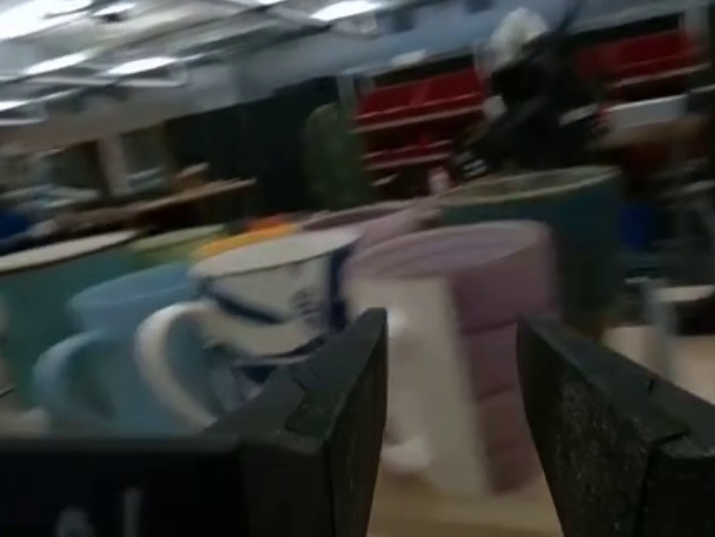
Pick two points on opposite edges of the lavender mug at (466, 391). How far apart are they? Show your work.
Actual size ≈ 11.6 cm
Opposite edges: (444, 228), (480, 493)
Size in pixels = √((480 - 444)² + (493 - 228)²) = 267 px
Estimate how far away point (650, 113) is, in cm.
226.2
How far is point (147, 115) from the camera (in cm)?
468.4
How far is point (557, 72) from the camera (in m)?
0.56
